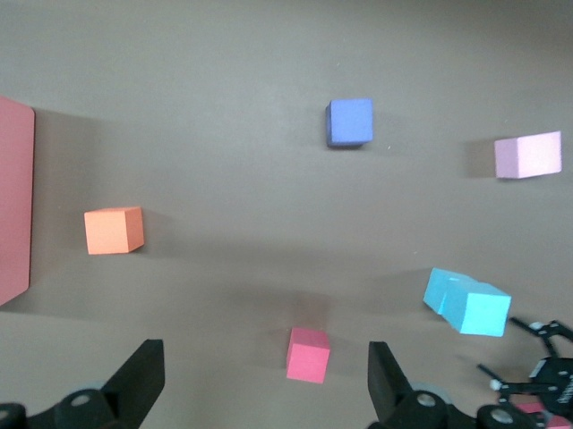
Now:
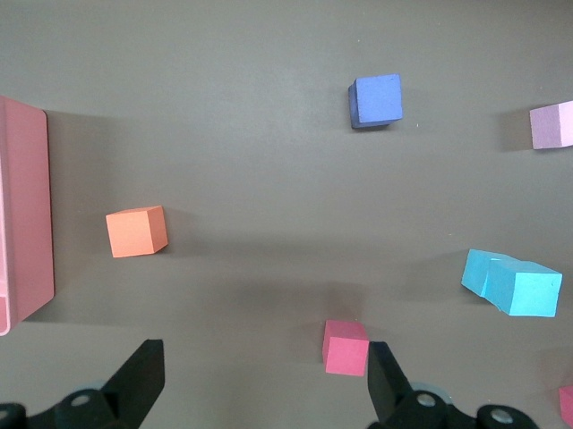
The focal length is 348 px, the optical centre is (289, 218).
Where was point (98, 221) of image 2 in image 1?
[77, 218]
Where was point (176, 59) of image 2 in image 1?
[164, 69]
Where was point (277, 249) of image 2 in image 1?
[249, 256]
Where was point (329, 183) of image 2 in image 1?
[302, 196]
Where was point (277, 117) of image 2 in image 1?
[257, 130]
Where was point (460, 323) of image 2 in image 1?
[420, 338]
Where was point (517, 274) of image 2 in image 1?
[470, 295]
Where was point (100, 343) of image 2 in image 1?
[71, 337]
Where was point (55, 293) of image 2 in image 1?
[30, 285]
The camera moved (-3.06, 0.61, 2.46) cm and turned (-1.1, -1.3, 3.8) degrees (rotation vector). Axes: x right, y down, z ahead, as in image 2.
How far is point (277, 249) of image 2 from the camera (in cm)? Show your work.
In image 1: (249, 256)
Lens distortion: small
Corrected for the turn = (249, 256) rotated by (1.1, 1.3, -3.8) degrees = (259, 251)
Parallax in x = 259 - 277 = -18 px
Pixels from centre = 259 - 289 = -30 px
Depth = (focal length * move right - pixels from centre * move ahead) / parallax = (348 * (-3.06) - (-30) * 2.46) / (-18) = (-1064.88 - (-73.8)) / (-18) = -991.08 / (-18) = 55.1 cm
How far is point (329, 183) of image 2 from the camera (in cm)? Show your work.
In image 1: (302, 196)
Lens distortion: small
Corrected for the turn = (302, 196) rotated by (1.1, 1.3, -3.8) degrees = (308, 188)
Parallax in x = 308 - 329 = -21 px
Pixels from centre = 308 - 289 = 19 px
Depth = (focal length * move right - pixels from centre * move ahead) / parallax = (348 * (-3.06) - 19 * 2.46) / (-21) = (-1064.88 - 46.74) / (-21) = -1111.62 / (-21) = 52.9 cm
